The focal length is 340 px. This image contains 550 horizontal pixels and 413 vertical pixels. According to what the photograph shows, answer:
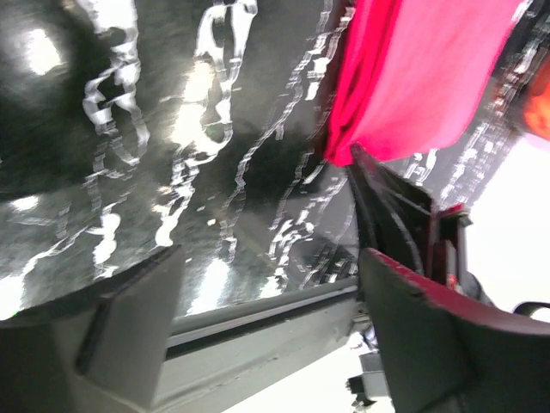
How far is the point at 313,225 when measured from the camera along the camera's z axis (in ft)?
0.993

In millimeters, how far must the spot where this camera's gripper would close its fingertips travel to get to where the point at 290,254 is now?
155

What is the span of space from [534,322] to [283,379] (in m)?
0.437

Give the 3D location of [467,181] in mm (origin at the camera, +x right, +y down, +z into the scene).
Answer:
(332, -48, 579)

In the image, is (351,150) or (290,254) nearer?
(351,150)

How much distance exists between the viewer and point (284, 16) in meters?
0.173

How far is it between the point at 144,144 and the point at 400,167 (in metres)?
0.284

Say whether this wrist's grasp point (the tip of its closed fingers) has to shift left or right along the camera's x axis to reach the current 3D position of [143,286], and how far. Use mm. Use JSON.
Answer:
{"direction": "left", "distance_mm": 39}

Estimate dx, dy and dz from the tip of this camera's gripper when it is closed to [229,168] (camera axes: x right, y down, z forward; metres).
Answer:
(-0.026, -0.044, 0.053)

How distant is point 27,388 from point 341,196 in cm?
27.5

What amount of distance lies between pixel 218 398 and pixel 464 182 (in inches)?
19.91

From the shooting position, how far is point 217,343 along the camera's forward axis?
296 mm

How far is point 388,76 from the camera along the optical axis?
223mm

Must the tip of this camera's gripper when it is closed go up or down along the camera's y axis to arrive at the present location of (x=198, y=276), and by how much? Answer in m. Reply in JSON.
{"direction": "down", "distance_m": 0.027}

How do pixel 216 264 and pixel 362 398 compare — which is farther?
pixel 216 264

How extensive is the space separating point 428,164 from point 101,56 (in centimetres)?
38.5

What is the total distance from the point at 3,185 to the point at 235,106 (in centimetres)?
10.9

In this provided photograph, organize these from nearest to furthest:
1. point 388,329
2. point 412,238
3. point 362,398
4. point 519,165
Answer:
point 388,329, point 362,398, point 412,238, point 519,165

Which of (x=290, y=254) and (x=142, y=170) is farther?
(x=290, y=254)

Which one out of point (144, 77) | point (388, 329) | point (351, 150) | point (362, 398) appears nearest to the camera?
point (388, 329)

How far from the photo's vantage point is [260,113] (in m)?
0.196

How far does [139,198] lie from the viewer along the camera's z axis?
17.1 cm

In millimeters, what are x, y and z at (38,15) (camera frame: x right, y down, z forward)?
(-79, -64, 110)

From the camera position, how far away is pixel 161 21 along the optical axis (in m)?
0.136

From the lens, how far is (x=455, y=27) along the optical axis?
0.793 ft

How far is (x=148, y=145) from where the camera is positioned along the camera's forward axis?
16.0 centimetres

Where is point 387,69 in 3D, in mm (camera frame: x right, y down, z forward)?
(72, -92, 217)
